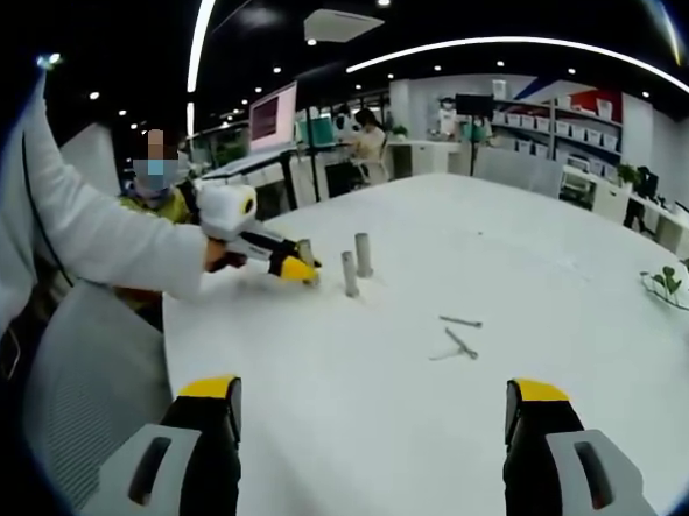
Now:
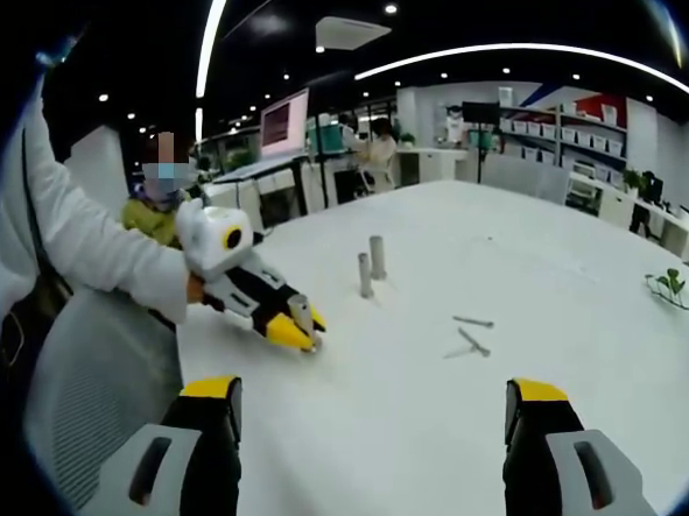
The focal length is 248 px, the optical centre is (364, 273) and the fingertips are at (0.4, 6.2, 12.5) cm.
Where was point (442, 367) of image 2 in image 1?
[429, 368]
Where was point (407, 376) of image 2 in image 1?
[393, 379]
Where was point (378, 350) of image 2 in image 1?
[364, 350]
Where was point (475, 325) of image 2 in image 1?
[462, 325]
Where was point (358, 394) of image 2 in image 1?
[346, 395]
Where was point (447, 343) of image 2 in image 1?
[434, 344]
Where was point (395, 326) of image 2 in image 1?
[382, 326]
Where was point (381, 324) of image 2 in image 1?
[368, 323]
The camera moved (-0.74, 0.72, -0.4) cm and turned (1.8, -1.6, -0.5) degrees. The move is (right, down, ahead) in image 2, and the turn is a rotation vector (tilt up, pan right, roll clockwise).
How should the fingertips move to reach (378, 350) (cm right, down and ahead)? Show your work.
Same point in image 1: (364, 350)
Lens distortion: small
Corrected for the turn = (364, 350) rotated by (-1.8, 1.6, 0.5) degrees = (370, 359)
Shift in y = 359 - 350 = 9 px, too small to triangulate
Estimated depth ≈ 25.6 cm
Right of the camera ≈ 1.5 cm
Down from the camera ≈ 8.2 cm
From the fingertips = (right, down, depth) - fingertips = (1.5, 8.2, 25.6) - (0.4, 6.2, 12.5) = (1.1, 2.0, 13.1) cm
Between the fingers? no
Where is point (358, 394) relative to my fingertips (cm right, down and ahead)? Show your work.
Same point in image 1: (346, 395)
Lens distortion: too large to triangulate
Estimated depth ≈ 20.9 cm
Right of the camera ≈ -0.6 cm
Down from the camera ≈ 11.2 cm
From the fingertips = (right, down, depth) - fingertips = (-0.6, 11.2, 20.9) - (0.4, 6.2, 12.5) = (-1.0, 5.0, 8.4) cm
Between the fingers? no
